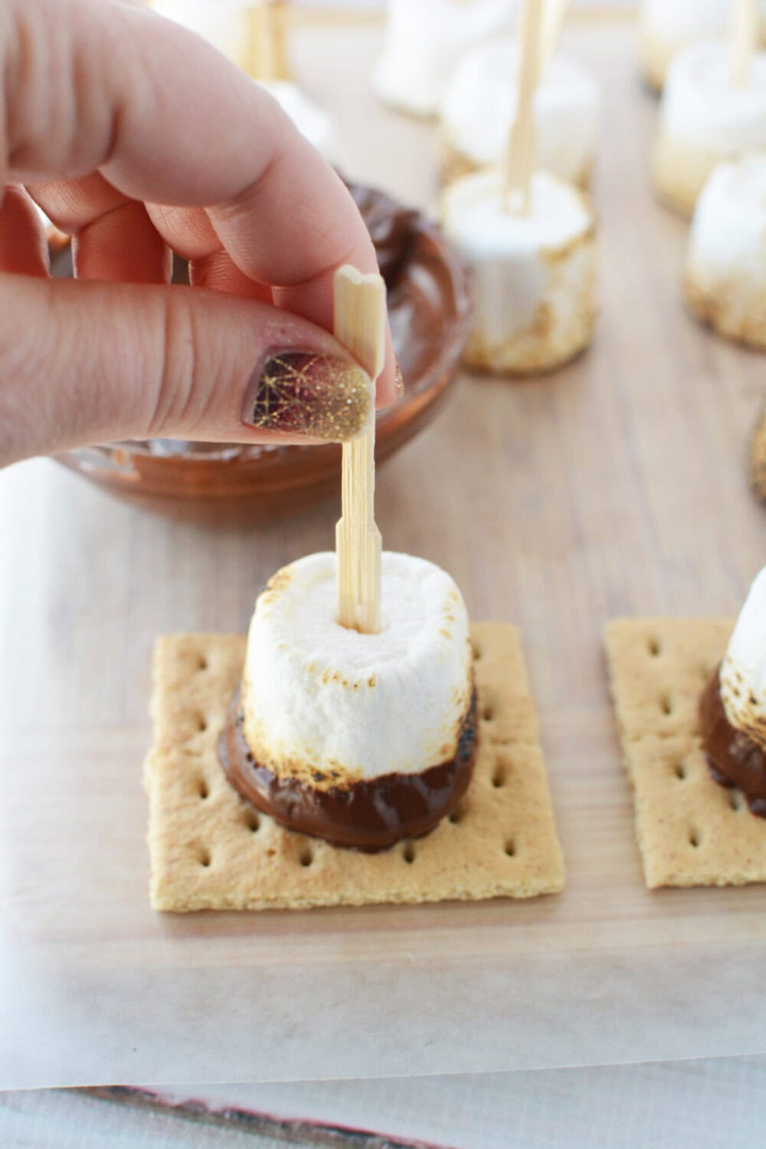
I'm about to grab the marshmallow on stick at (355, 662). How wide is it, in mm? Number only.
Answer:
35
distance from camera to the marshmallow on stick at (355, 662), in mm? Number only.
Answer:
261
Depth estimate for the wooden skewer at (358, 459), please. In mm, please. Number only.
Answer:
246
